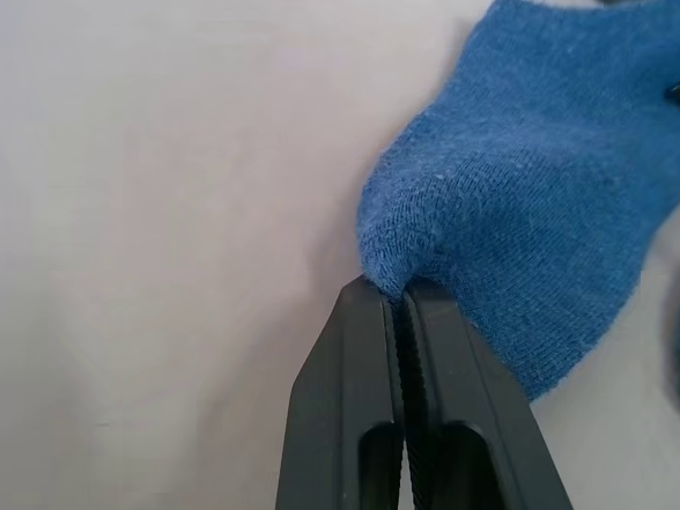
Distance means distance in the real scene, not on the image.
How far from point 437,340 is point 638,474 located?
71 mm

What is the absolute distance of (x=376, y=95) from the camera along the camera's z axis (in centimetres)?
14.0

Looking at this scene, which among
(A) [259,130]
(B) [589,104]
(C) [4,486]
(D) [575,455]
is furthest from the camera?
(B) [589,104]

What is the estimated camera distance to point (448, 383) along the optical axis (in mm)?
64

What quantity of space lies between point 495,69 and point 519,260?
0.08 meters

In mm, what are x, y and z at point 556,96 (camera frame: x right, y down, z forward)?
(74, -54, 152)

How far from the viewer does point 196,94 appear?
123mm

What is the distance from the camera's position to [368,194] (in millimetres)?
111

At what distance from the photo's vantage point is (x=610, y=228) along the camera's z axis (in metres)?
0.12

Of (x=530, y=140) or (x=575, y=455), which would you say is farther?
(x=530, y=140)

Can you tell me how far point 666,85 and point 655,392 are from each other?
0.359 ft

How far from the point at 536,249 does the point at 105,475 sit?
0.330 ft

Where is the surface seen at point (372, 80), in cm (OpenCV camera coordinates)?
(1.1, -5.6, 14.3)

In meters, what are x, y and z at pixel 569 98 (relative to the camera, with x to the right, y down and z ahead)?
(0.079, -0.054, 0.152)

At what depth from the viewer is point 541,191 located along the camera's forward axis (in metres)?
0.11

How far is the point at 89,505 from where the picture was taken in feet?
0.24

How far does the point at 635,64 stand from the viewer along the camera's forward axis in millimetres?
153

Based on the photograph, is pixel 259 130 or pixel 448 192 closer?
pixel 448 192

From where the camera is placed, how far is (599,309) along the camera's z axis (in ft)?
0.34

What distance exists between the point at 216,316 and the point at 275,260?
1.8cm

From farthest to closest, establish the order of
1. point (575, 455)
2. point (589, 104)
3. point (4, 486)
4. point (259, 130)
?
point (589, 104) → point (259, 130) → point (575, 455) → point (4, 486)

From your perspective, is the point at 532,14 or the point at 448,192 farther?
the point at 532,14

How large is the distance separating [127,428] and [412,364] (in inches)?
2.05
